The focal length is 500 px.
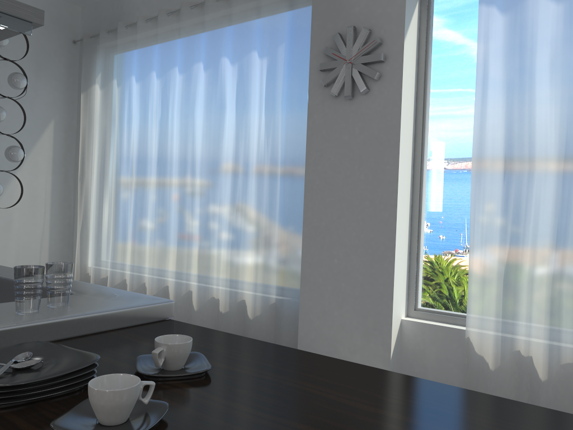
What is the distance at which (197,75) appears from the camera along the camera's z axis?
4592 millimetres

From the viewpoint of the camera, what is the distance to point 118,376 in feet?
2.66

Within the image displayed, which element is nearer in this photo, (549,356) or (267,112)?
(549,356)

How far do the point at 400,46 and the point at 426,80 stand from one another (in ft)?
1.08

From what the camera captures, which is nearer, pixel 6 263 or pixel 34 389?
pixel 34 389

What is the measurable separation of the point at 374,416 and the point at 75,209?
18.1ft

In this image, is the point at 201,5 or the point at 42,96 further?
the point at 42,96

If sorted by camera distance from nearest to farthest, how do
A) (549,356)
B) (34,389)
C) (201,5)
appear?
(34,389)
(549,356)
(201,5)

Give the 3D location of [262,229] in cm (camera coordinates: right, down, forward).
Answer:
(-19, 12, 404)

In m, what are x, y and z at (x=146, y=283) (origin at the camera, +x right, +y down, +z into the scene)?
(-1.38, 0.68, 4.92)

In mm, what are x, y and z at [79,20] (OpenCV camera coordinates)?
(-2418, -2268, 5804)

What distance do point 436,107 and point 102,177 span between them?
3603 mm

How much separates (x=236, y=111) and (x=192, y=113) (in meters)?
0.62

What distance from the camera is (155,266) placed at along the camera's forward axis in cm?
481

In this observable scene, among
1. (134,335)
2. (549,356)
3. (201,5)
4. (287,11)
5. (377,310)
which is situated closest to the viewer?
(134,335)

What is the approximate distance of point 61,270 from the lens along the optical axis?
1355 millimetres

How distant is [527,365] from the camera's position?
2906mm

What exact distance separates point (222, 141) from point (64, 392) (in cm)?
366

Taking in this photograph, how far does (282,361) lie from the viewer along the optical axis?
1.14 meters

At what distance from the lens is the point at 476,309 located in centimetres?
307

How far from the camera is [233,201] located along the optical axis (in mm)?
4221

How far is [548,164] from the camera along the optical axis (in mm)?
2844

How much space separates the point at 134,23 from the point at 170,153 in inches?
58.5
